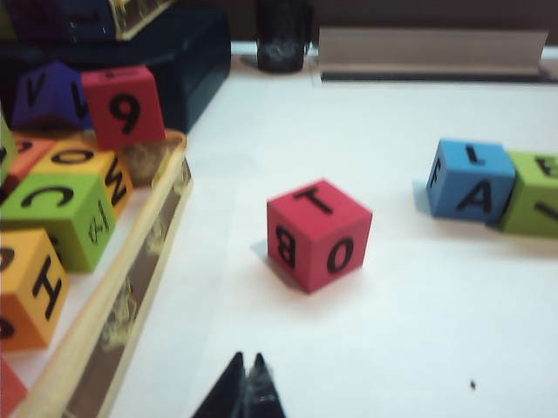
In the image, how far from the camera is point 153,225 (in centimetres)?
26.5

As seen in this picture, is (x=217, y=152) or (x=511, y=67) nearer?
(x=217, y=152)

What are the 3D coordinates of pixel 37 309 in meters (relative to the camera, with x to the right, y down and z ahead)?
(-0.141, 0.056, 0.225)

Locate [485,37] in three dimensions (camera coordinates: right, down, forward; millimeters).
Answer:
(320, -278, 640)

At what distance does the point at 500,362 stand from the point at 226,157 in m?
0.30

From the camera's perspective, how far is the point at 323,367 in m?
0.22

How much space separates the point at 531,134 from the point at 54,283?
49.9cm

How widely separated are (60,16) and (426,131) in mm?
416

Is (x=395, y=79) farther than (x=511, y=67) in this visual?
No

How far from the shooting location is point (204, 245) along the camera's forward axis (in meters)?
0.30

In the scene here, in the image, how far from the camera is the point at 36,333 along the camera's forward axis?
224mm

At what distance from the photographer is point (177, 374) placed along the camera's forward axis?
22.0cm

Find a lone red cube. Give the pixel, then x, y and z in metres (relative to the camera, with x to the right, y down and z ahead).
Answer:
(317,236), at (0.019, 0.016, 0.238)

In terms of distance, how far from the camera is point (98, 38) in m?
0.42

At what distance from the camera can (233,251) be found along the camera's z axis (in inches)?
11.81

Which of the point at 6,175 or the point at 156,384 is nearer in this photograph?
the point at 156,384

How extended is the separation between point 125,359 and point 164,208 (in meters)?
0.11

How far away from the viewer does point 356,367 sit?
0.22 meters
